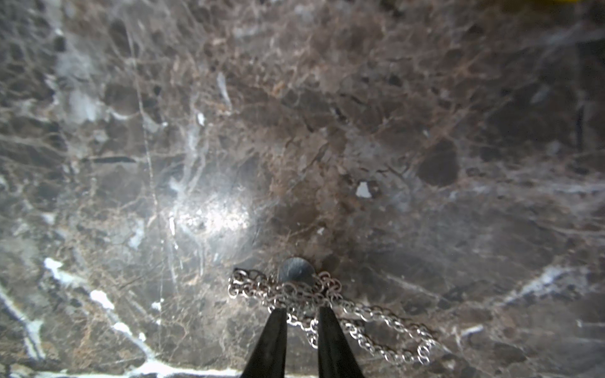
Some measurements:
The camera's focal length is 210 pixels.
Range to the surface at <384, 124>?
about 7.8 cm
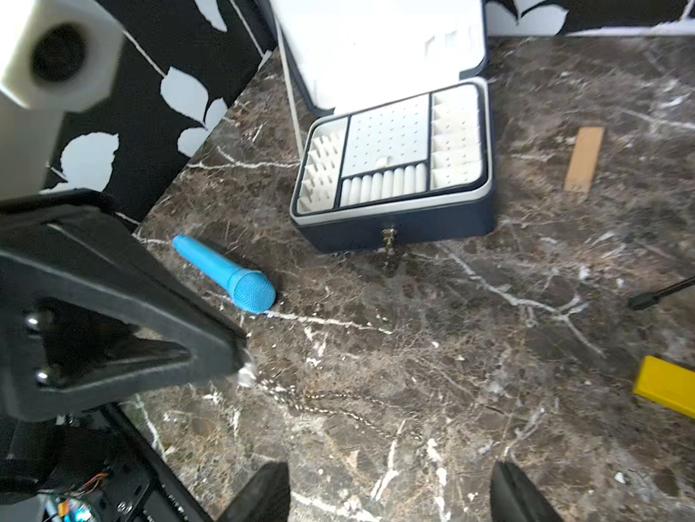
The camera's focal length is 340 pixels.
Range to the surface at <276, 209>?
about 54.6 cm
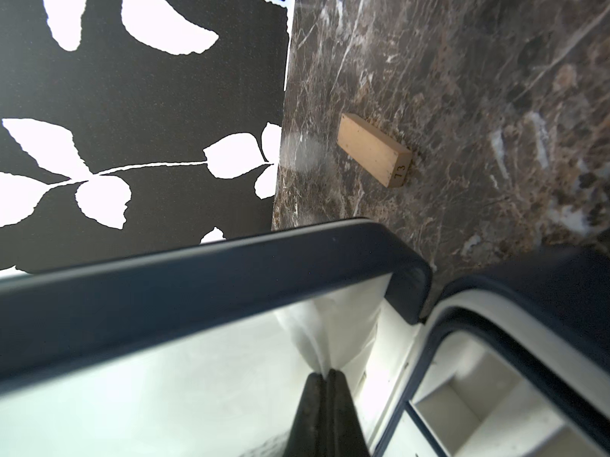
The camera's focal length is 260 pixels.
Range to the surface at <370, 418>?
about 13.2 cm
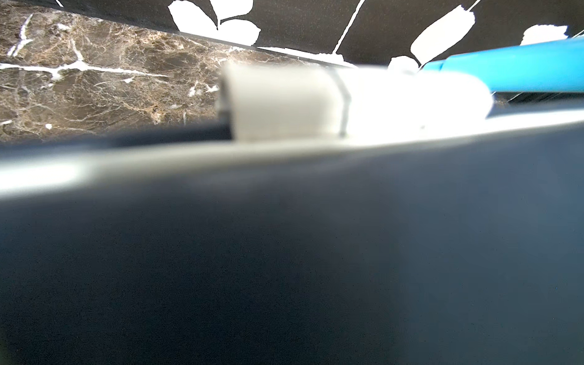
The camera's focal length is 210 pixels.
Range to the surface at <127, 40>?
about 26.9 cm
